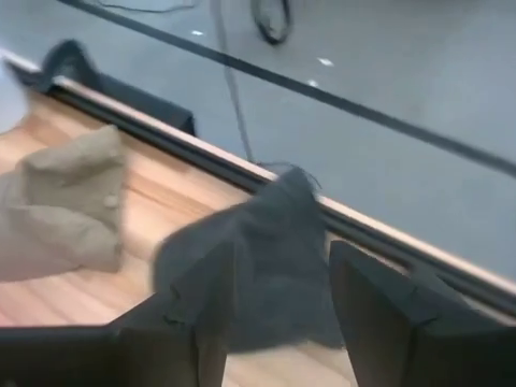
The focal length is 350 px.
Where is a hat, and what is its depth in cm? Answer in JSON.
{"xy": [27, 226], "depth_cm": 35.7}
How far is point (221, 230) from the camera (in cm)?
36.9
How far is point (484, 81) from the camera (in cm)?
177.5
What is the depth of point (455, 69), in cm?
181.9
